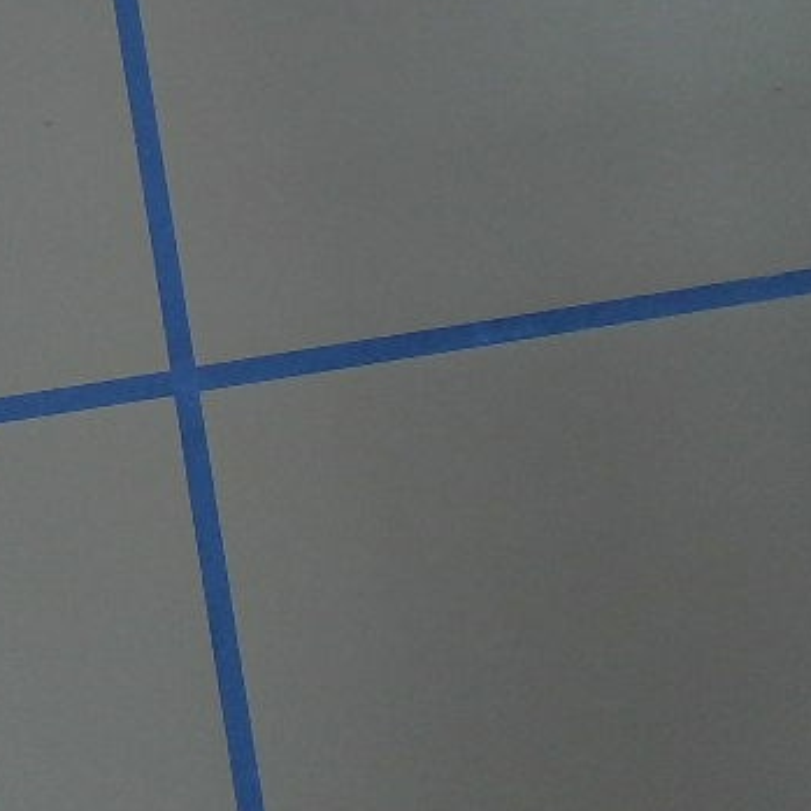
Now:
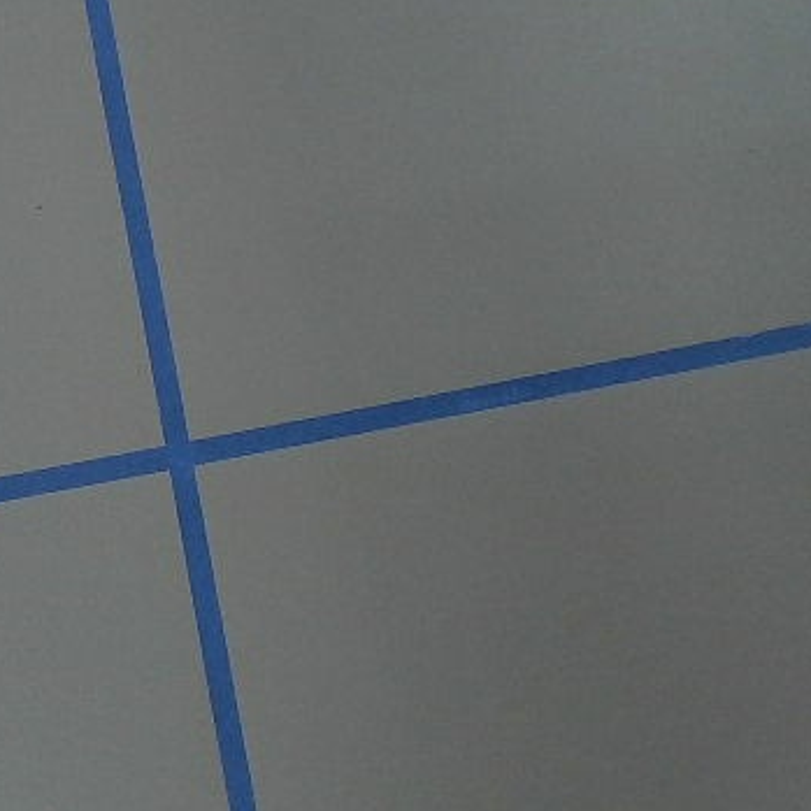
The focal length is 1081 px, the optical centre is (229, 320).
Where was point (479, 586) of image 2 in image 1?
[485, 521]
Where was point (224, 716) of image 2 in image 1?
[222, 644]
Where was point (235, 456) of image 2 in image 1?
[242, 383]
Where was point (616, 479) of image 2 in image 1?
[628, 418]
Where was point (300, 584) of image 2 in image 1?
[304, 514]
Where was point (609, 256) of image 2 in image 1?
[629, 192]
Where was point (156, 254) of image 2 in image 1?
[166, 175]
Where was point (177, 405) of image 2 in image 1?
[184, 331]
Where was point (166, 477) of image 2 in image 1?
[170, 402]
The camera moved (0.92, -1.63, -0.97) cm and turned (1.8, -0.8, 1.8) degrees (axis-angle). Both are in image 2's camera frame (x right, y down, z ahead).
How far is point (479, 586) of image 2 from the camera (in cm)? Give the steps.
Match in image 1: (485, 521)
Lens distortion: small
Without the rotation = (485, 521) rotated by (-1.8, 0.8, -1.8) degrees = (509, 549)
Shift in y = 549 - 586 = -37 px
Pixels from centre = 549 - 320 = 229 px
Depth = (focal length × move down - pixels from centre × move ahead) / shift = (1081 × (-1.63) - 229 × (-0.97)) / (-37) = (-1762.03 - (-222.13)) / (-37) = -1539.9 / (-37) = 41.6 cm
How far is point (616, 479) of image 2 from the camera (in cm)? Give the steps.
Match in image 1: (628, 418)
Lens distortion: small
Without the rotation = (628, 418) rotated by (-1.8, 0.8, -1.8) degrees = (650, 440)
Shift in y = 440 - 479 = -39 px
Pixels from centre = 440 - 320 = 120 px
Depth = (focal length × move down - pixels from centre × move ahead) / shift = (1081 × (-1.63) - 120 × (-0.97)) / (-39) = (-1762.03 - (-116.4)) / (-39) = -1645.63 / (-39) = 42.2 cm
